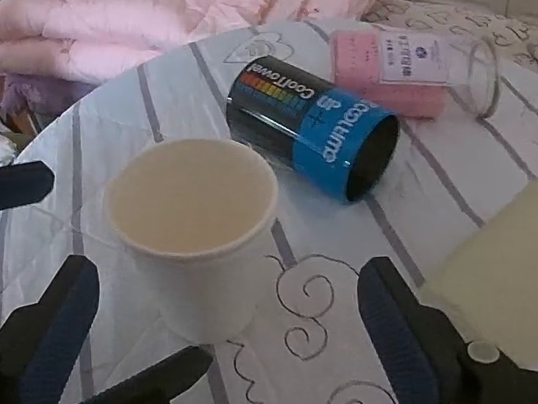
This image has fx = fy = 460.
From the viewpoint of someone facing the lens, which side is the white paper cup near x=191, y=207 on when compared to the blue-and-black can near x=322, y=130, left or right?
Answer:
right
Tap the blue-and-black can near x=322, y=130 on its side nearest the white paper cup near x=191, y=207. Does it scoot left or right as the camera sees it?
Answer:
right
